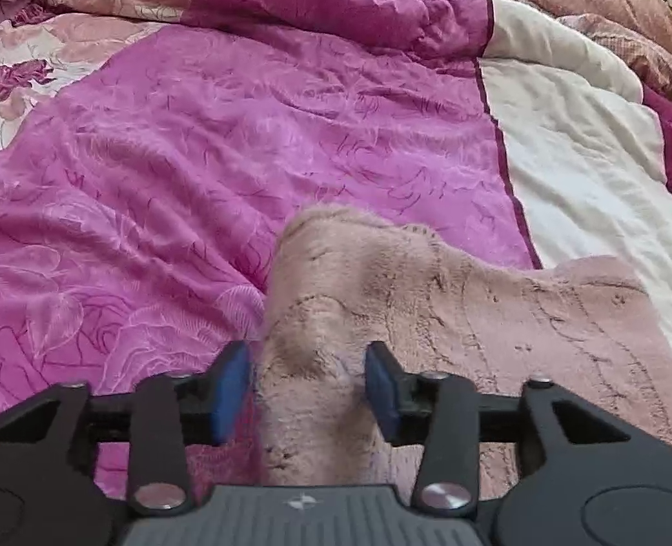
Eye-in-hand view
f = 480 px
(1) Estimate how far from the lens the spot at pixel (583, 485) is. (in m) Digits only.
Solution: 0.060
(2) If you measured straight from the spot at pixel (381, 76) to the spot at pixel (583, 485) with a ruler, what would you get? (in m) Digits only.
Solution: 0.522
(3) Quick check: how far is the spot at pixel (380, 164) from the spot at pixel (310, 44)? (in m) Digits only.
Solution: 0.241
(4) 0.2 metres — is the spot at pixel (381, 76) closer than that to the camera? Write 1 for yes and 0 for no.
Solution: 0
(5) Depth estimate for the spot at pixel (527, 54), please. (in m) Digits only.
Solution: 0.588
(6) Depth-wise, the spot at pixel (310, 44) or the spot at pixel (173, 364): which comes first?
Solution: spot at pixel (173, 364)
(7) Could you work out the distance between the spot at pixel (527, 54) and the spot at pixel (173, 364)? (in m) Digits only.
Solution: 0.617
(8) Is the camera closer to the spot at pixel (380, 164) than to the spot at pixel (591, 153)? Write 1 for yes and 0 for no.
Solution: 1
